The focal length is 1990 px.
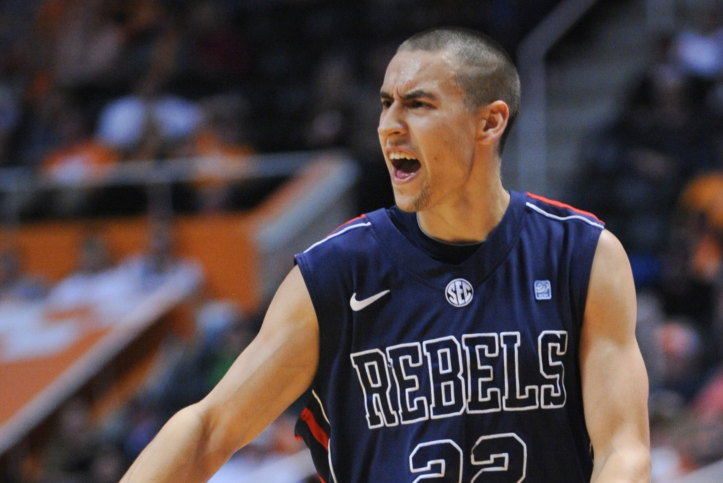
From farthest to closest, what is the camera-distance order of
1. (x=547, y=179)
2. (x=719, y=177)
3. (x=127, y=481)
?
(x=547, y=179)
(x=719, y=177)
(x=127, y=481)

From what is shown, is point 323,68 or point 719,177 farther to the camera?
point 323,68

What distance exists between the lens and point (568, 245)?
218 inches

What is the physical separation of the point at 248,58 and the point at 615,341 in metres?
16.8

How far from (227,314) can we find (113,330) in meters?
1.13

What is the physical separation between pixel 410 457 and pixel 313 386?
454 millimetres

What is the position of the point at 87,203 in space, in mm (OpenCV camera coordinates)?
(-2707, -378, 19641)

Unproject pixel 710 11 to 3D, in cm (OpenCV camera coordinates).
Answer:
(306, -201, 1744)

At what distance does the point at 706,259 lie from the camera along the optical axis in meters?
14.5

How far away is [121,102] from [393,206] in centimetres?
1550

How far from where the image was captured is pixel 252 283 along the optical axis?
18.0m

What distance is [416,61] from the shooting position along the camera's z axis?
5.37 m

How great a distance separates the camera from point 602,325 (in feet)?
17.4

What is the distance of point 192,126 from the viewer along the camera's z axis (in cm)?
1998

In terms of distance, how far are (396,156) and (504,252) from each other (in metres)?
0.43

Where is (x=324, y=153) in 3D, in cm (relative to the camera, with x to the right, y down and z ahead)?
(-35, -84, 1897)

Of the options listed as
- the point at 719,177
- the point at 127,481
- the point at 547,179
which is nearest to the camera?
the point at 127,481

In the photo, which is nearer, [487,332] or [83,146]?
[487,332]

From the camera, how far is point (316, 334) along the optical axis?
216 inches

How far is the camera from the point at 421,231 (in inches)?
224

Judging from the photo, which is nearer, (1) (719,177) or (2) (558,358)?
(2) (558,358)

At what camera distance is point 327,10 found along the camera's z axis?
2144 cm

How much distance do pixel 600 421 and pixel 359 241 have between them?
0.91m
